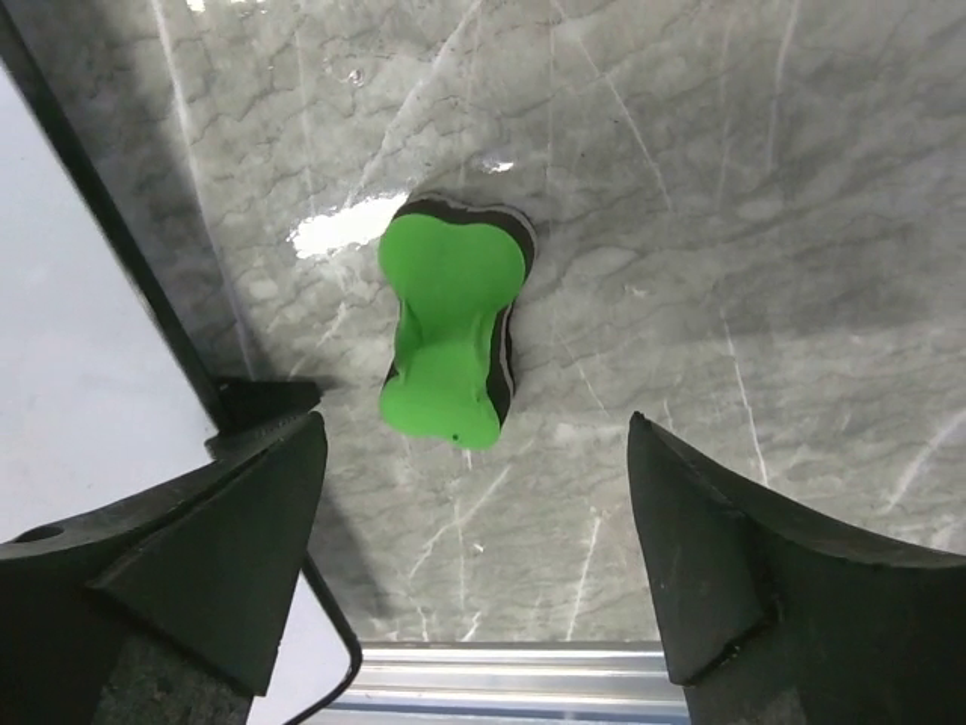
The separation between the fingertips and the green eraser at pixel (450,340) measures 1.0 in.
